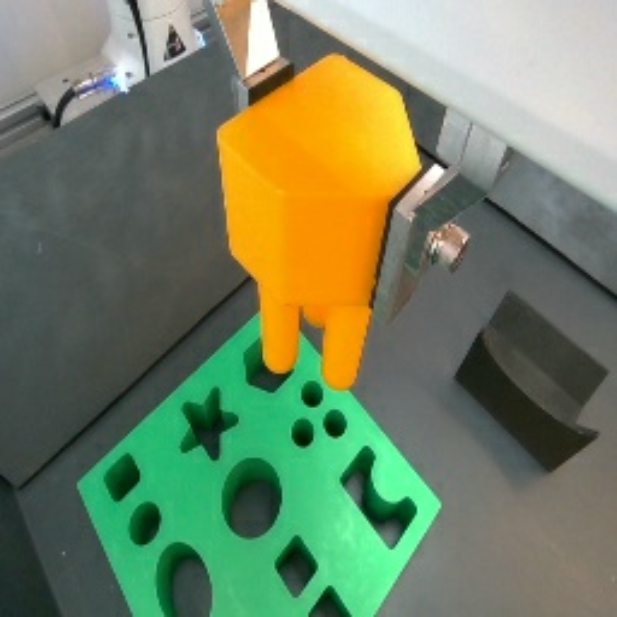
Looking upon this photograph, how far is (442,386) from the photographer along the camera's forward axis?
1.421ft

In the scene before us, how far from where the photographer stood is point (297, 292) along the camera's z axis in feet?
0.442

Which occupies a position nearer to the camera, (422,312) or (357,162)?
(357,162)

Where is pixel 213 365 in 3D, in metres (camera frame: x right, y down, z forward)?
(-0.089, 0.041, 0.384)

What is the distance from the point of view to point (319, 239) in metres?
0.121

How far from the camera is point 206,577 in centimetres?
34.1

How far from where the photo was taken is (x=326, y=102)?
13.5 cm

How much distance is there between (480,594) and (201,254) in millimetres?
394

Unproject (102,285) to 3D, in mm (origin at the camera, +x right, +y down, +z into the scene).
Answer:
(-212, -21, 400)

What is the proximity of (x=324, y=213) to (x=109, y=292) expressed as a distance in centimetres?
35.9

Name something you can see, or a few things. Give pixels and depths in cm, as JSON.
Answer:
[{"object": "green board", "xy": [261, 495], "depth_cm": 37.2}, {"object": "counter", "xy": [145, 218], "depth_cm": 41.9}]

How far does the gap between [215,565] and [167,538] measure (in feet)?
0.146

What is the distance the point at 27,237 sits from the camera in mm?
361

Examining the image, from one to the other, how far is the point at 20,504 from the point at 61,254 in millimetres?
189

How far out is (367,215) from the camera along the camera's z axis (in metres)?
0.115

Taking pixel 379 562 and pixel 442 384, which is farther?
pixel 442 384

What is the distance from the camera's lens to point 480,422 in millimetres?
414

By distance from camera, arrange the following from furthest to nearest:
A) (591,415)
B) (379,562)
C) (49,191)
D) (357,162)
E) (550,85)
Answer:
(591,415) > (49,191) > (379,562) > (357,162) > (550,85)
